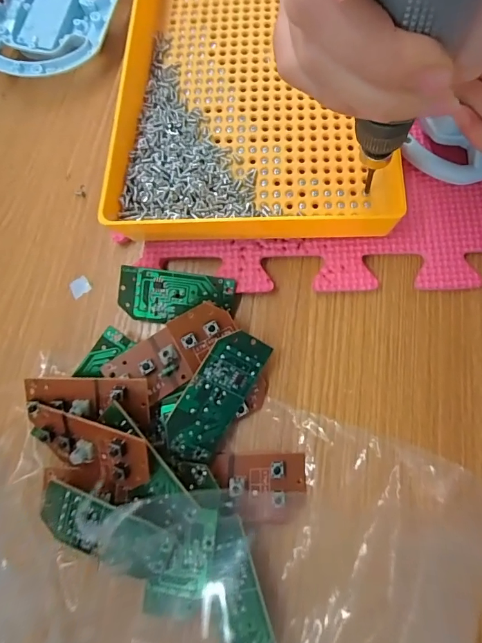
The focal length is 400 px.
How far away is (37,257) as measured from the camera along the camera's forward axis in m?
0.249

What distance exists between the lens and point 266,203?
8.33 inches

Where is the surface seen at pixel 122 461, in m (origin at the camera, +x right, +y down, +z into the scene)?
(-0.049, 0.056, 0.199)

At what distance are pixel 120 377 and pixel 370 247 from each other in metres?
0.144

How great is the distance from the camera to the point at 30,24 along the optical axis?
25.3 centimetres

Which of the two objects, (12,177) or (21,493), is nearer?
(21,493)

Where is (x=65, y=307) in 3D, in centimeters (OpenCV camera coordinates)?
(-9.5, -1.2, 24.1)

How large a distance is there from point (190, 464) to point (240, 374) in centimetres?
4.5

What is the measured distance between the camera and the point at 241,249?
0.223m

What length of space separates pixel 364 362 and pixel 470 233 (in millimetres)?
92

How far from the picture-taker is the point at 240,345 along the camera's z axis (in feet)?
0.666

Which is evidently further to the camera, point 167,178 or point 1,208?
point 1,208

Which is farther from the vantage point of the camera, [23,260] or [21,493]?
[23,260]

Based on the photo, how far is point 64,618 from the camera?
213 mm

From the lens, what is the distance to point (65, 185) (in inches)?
9.92

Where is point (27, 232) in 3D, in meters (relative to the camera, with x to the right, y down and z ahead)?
(-0.126, -0.056, 0.251)

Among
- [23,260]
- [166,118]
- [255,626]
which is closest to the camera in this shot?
[255,626]

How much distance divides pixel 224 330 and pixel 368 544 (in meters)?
0.116

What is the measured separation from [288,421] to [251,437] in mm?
20

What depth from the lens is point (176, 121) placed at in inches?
8.68

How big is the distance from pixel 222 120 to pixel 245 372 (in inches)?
5.62

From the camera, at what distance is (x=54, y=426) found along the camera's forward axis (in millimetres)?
213

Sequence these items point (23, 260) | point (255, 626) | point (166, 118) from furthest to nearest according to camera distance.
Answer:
point (23, 260), point (166, 118), point (255, 626)
